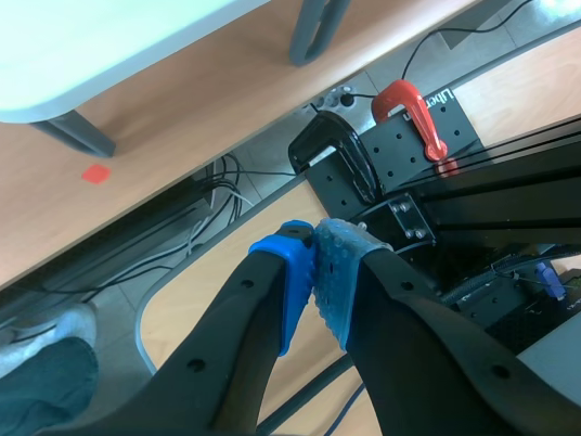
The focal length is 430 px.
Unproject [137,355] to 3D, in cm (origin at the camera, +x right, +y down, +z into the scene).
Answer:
(-40.9, 36.6, 111.2)

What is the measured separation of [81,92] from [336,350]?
0.35 metres

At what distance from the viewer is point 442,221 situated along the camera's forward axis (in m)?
0.39

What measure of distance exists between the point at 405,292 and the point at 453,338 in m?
0.02

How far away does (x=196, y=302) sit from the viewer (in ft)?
1.43

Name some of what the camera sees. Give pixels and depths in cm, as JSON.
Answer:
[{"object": "red clamp", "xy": [413, 114], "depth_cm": 46.4}]

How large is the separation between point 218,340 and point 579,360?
0.47 meters

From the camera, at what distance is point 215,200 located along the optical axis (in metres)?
1.09

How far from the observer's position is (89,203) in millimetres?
439

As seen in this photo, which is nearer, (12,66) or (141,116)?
(12,66)

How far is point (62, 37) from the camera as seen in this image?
0.735 ft

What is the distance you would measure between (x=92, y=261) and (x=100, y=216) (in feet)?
0.62

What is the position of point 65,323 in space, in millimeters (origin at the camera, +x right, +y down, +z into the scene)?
(-558, 263, 1027)

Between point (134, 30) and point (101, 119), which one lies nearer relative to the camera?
point (134, 30)

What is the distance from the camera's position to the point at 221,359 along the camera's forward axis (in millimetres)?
70

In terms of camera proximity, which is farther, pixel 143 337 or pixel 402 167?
pixel 402 167

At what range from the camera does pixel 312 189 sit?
0.46 metres

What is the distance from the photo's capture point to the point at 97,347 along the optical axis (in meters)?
1.10
